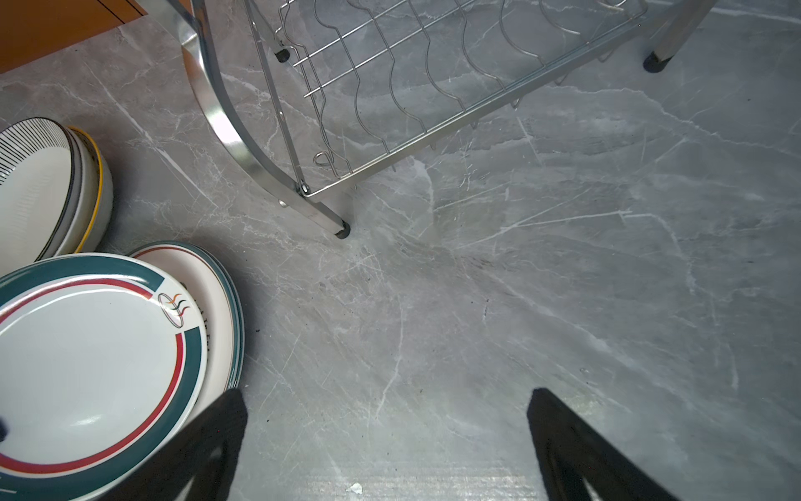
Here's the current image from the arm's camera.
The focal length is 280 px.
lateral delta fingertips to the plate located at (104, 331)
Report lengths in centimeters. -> Left by 29 cm.
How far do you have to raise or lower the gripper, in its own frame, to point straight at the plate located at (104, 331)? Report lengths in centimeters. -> Down by 11 cm.
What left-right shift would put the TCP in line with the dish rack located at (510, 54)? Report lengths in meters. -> Right by 0.12 m.
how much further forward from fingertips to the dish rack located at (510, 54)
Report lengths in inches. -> 11 in.
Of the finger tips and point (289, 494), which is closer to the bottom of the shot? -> Point (289, 494).
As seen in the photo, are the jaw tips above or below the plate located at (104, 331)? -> Below.
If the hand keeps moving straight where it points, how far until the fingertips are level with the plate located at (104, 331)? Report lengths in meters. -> 0.15 m.
